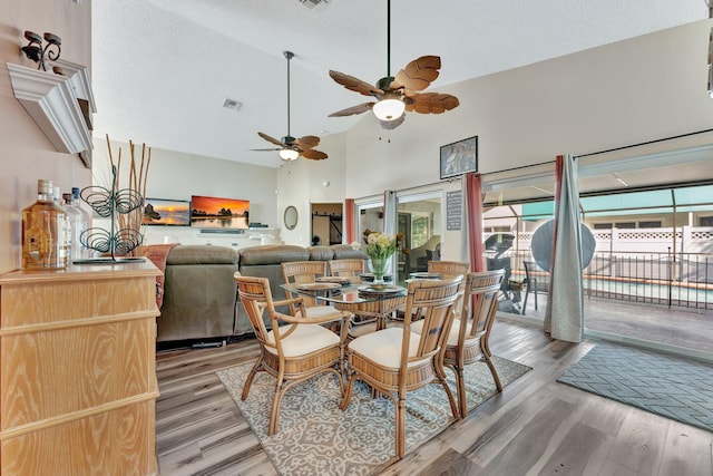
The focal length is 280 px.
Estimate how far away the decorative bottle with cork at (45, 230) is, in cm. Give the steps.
Opposite edges: (45, 179), (44, 270)
Actual span ~ 33.8 cm
Span in pixels = sqrt((45 - 44)**2 + (270 - 179)**2) = 91 px
Depth = focal length * actual span / span in pixels = 280 * 33.8 / 91 = 104.0 cm
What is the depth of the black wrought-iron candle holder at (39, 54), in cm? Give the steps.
Opposite edges: (45, 32), (45, 71)
Actual span ~ 14.6 cm
Span in pixels = 71 - 32 = 39 px
Depth = focal length * actual span / span in pixels = 280 * 14.6 / 39 = 104.8 cm
